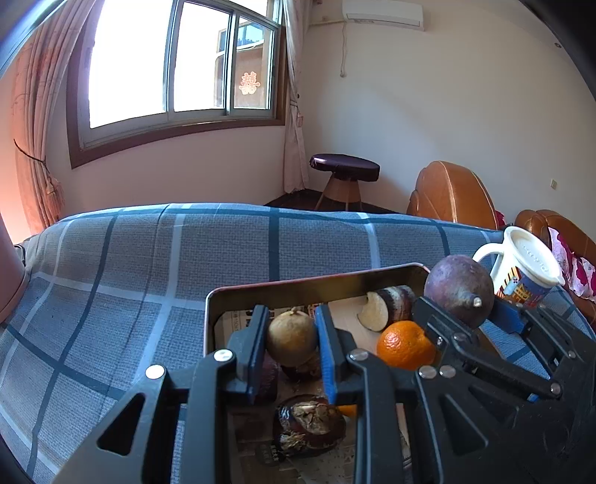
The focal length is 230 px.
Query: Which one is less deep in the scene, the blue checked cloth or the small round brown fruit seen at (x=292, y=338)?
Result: small round brown fruit
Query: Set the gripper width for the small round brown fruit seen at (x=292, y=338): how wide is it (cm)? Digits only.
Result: 2.5
